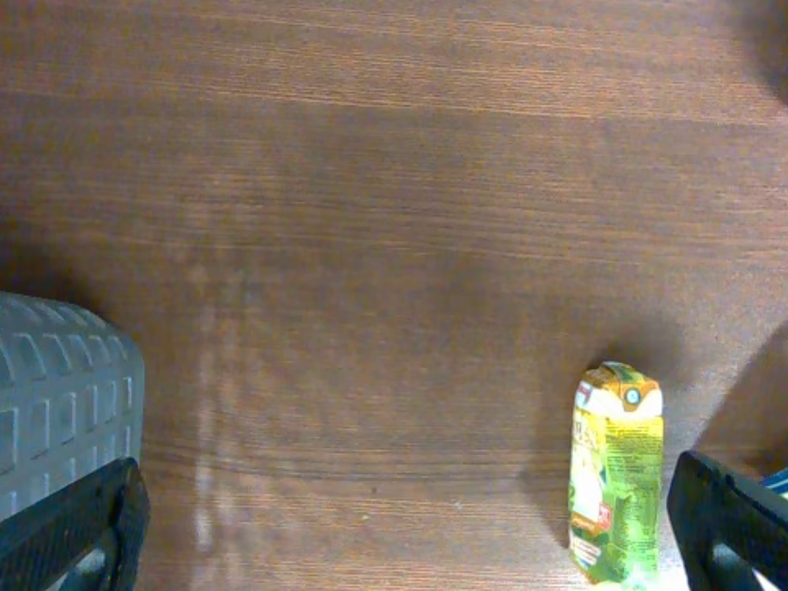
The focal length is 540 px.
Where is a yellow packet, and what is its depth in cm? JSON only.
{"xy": [616, 448], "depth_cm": 33.2}
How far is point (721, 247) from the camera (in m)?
0.389
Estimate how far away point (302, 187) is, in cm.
38.9
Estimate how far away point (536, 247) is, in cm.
38.8
